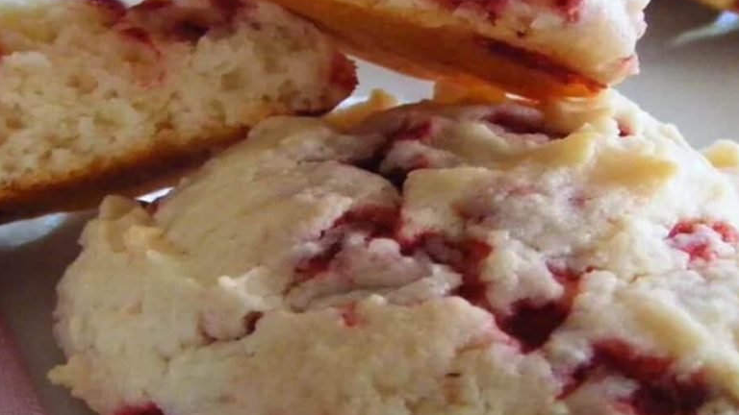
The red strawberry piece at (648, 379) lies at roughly 15 cm from the camera.
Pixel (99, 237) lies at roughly 17 cm from the camera.
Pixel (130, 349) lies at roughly 16 cm from the camera.
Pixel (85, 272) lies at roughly 17 cm from the camera.
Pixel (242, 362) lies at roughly 16 cm from the camera.
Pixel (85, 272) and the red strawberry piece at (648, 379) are 5 cm apart.
